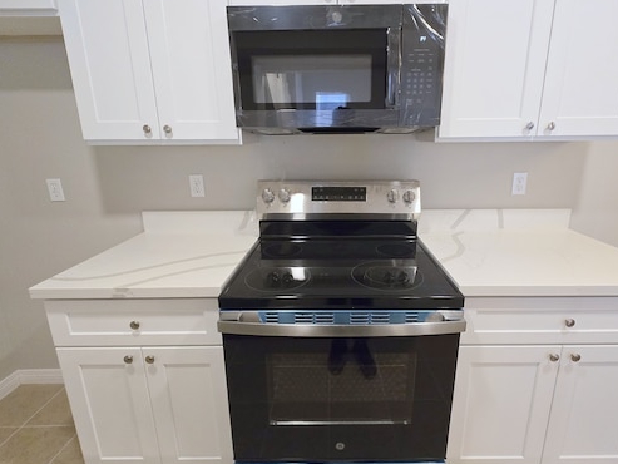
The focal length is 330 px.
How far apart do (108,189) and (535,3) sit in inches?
81.2

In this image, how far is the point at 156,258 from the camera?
144 cm

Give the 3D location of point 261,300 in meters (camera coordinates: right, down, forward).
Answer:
(-0.14, 0.21, 1.08)

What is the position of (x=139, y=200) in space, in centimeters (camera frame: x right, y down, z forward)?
(-87, -17, 179)

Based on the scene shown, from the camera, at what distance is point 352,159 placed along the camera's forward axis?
162cm

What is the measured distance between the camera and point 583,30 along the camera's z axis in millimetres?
1116

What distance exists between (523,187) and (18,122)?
254cm

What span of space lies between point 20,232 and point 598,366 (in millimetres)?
2740

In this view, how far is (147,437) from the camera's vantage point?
1386 mm

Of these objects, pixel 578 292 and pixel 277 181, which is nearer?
pixel 578 292

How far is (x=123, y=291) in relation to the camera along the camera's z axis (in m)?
1.19

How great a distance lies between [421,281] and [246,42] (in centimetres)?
104

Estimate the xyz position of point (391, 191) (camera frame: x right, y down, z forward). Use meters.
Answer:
(0.39, -0.19, 1.52)

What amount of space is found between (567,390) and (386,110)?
1.23 meters

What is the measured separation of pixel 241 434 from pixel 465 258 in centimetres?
106

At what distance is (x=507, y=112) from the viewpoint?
1.23 m

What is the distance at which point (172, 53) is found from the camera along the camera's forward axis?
4.16 ft

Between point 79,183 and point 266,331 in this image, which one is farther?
point 79,183

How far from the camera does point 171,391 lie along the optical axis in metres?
1.31

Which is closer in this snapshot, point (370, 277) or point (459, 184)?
point (370, 277)

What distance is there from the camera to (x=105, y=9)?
1.24 metres
